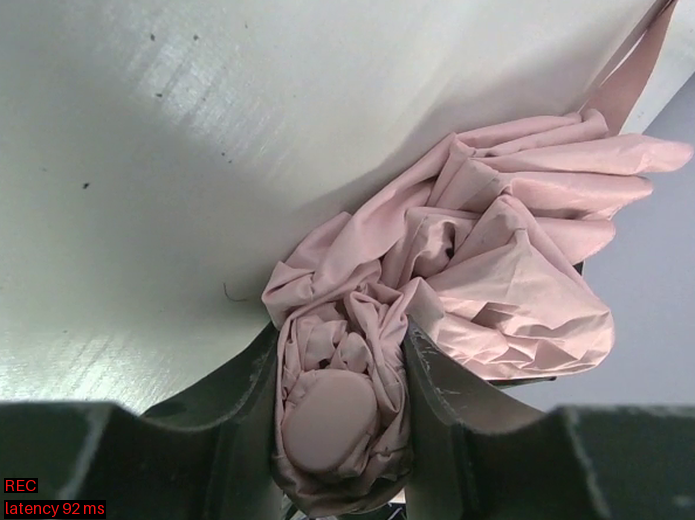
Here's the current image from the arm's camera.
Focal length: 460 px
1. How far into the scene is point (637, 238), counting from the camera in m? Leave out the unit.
0.726
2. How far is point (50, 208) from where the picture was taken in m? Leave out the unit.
0.072
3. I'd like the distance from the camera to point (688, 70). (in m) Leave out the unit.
0.576
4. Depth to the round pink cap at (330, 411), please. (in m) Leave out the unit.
0.104
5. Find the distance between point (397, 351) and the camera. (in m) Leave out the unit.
0.121
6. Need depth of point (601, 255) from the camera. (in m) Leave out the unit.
0.743
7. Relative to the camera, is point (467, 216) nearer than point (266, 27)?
no
